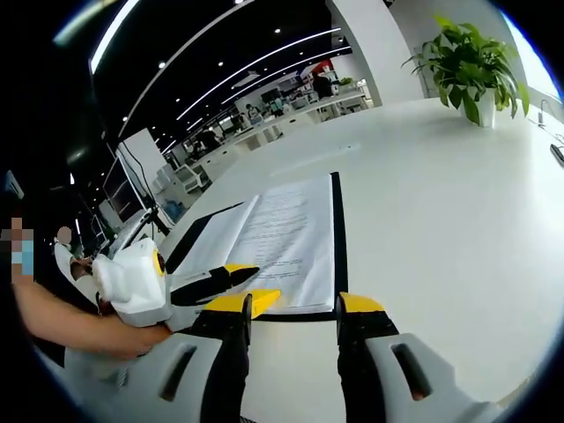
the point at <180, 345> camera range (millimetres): 50
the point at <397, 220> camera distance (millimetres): 222
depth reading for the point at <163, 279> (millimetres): 148
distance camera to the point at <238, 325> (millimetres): 72
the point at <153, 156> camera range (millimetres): 3570
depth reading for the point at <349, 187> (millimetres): 336
